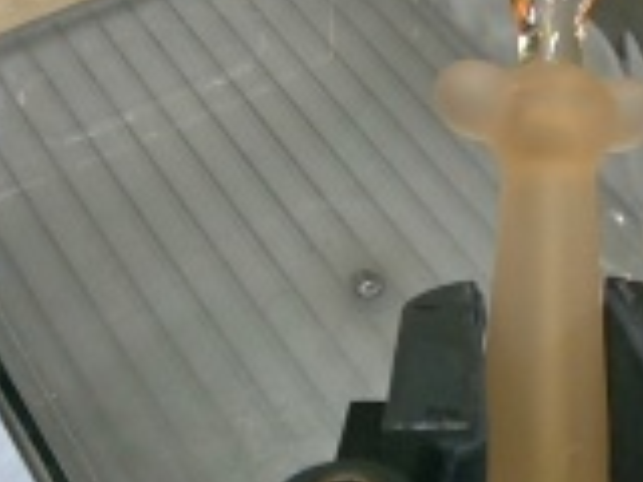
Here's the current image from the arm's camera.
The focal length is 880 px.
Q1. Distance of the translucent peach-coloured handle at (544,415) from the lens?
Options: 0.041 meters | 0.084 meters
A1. 0.084 meters

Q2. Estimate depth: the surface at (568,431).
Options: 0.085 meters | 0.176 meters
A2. 0.085 meters

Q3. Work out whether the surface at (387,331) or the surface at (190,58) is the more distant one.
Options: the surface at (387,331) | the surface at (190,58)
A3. the surface at (190,58)

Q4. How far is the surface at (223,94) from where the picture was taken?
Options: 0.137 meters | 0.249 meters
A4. 0.249 meters

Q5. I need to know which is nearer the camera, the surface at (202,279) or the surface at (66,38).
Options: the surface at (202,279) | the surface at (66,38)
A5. the surface at (202,279)

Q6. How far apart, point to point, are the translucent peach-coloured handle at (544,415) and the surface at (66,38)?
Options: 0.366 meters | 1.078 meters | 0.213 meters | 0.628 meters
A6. 0.213 meters

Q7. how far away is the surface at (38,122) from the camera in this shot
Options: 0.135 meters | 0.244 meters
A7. 0.244 meters

